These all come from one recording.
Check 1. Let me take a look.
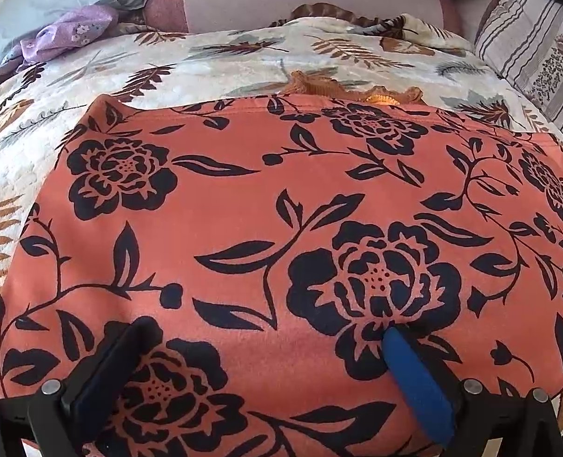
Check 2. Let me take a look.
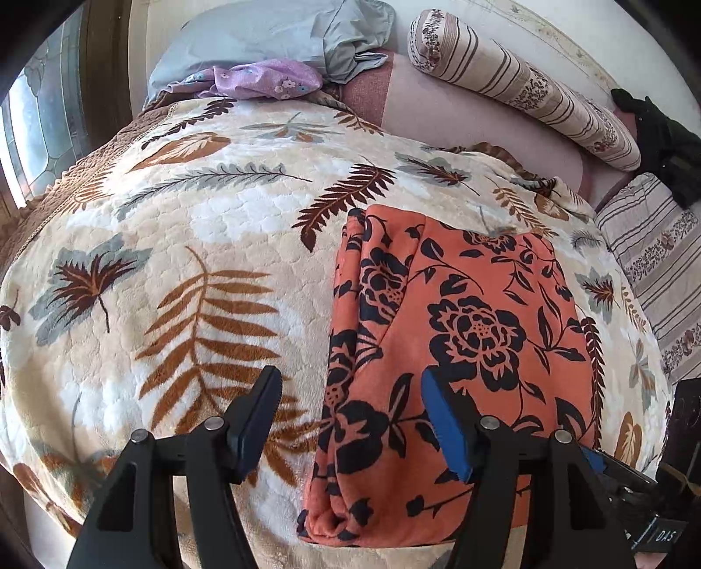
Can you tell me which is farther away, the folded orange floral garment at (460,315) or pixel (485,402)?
The folded orange floral garment at (460,315).
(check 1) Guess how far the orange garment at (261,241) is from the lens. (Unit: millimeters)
Roughly 119 mm.
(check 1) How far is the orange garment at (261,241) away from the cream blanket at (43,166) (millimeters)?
Roughly 232 mm.
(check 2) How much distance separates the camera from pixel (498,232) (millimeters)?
Roughly 339 mm.
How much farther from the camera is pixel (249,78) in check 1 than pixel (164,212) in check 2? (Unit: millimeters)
63 mm.
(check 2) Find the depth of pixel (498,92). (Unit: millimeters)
Roughly 392 mm.
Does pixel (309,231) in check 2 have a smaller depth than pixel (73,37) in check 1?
Yep.
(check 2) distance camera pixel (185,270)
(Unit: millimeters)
Roughly 187 mm.
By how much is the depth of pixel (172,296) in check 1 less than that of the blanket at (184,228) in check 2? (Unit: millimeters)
114 mm.
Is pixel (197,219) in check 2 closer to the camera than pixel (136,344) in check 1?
Nope.
